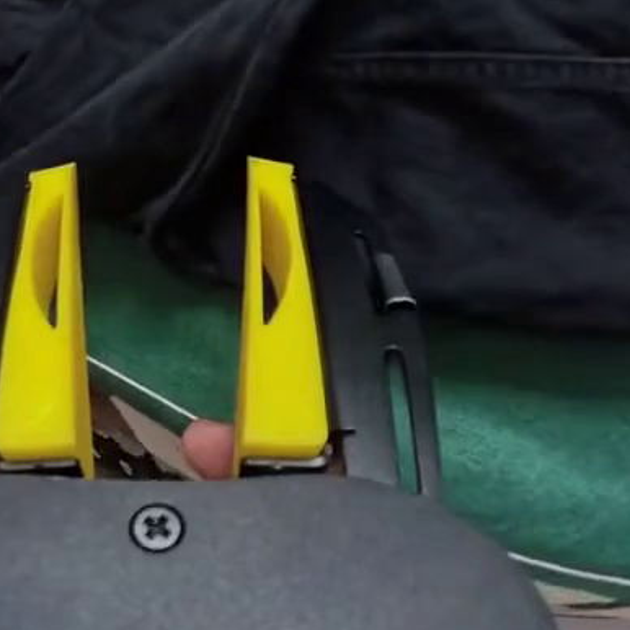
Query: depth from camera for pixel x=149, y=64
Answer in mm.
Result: roughly 196 millimetres
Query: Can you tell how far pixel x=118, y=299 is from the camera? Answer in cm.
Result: roughly 25 centimetres
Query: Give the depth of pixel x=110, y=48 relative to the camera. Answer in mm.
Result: roughly 212 millimetres
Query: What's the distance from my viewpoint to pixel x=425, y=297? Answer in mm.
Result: roughly 191 millimetres
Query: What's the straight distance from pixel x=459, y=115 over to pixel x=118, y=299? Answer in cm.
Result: roughly 20 centimetres
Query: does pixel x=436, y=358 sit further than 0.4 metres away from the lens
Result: no
